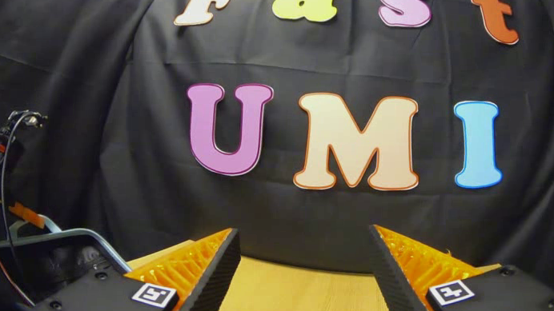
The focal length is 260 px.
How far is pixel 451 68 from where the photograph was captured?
25.61 inches

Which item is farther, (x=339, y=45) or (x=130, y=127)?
(x=130, y=127)

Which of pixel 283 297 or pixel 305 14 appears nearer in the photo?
pixel 283 297

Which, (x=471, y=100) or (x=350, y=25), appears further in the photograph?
(x=350, y=25)

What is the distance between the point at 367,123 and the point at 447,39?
464 millimetres

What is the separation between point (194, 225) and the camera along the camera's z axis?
0.836 meters

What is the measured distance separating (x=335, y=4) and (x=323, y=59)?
0.884 ft

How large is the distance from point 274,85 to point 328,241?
56.2cm

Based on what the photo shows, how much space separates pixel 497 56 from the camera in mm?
585

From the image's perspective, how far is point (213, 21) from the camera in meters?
0.821

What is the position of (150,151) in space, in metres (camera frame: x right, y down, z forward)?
(-0.463, 0.000, 0.855)

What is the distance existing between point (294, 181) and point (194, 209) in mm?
364

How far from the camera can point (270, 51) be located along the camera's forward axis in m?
0.769

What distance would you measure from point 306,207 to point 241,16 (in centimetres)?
78.1

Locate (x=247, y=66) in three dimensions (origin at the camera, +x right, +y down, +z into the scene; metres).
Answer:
(-0.100, -0.321, 0.777)

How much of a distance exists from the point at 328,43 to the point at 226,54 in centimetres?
35.0

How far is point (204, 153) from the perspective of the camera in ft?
2.614

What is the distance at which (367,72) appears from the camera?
2.329ft

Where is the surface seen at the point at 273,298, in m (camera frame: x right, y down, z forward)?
(-0.022, 0.442, 0.592)

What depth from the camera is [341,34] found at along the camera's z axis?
2.407 ft

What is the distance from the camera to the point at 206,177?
0.803 meters
